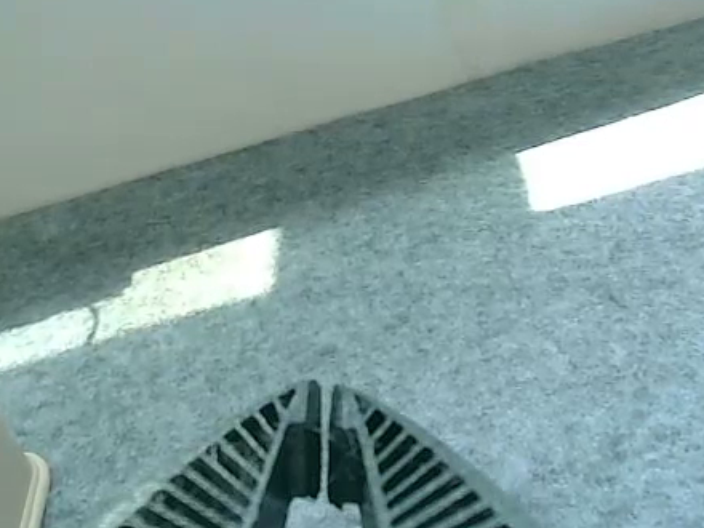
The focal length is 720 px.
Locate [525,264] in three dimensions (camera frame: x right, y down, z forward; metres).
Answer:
(0.078, 0.000, 0.324)

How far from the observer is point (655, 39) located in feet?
1.606

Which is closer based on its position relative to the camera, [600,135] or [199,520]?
[199,520]

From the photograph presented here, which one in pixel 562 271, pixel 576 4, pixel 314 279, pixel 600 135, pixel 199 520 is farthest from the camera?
pixel 576 4

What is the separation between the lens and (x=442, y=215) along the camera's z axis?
36.6 cm

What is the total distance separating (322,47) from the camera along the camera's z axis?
0.447m

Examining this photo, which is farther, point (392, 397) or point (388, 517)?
point (392, 397)

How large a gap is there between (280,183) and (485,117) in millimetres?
133

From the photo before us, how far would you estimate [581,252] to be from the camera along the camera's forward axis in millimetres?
324

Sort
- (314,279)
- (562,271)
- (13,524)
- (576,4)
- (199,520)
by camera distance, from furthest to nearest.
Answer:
(576,4) > (314,279) > (562,271) > (13,524) > (199,520)

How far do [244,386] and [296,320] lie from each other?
4.1 centimetres

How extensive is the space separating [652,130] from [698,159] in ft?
0.124

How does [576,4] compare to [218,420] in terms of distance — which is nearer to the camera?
[218,420]

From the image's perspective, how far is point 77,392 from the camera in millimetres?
309

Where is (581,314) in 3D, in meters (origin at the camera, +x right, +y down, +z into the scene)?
(0.094, 0.021, 0.293)

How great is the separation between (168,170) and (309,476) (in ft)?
1.222

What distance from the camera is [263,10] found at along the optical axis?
0.424 meters

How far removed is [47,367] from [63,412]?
0.034 metres

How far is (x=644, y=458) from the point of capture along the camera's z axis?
0.770 ft

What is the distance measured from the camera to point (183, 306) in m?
0.345

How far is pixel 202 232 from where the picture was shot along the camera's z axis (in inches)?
15.53

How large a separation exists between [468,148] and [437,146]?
0.74 inches

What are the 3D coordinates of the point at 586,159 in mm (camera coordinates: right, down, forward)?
(126, -56, 385)
